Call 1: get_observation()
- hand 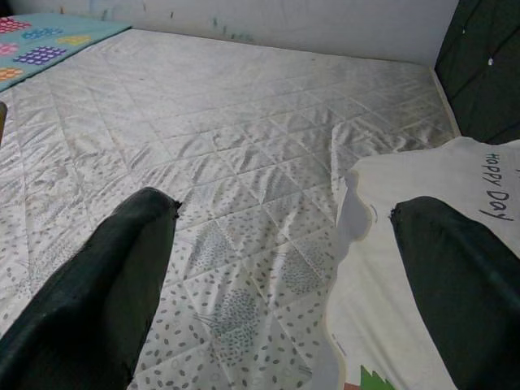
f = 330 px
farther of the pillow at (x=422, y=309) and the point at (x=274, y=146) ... the point at (x=274, y=146)
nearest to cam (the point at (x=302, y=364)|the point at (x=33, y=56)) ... the point at (x=302, y=364)
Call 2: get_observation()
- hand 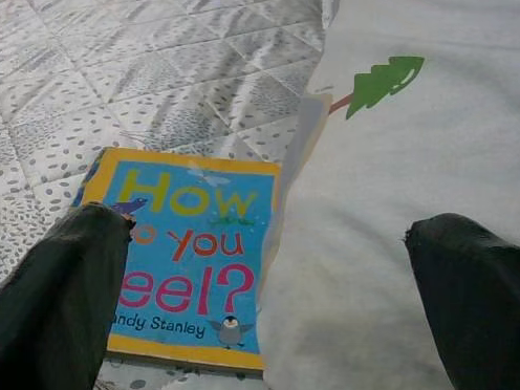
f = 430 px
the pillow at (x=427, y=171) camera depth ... 7.3 in
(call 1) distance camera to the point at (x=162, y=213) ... 3.4 in
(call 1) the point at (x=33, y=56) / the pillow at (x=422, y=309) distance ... 54.3 in
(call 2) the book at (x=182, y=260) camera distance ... 11.7 in
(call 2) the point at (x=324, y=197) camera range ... 8.3 in
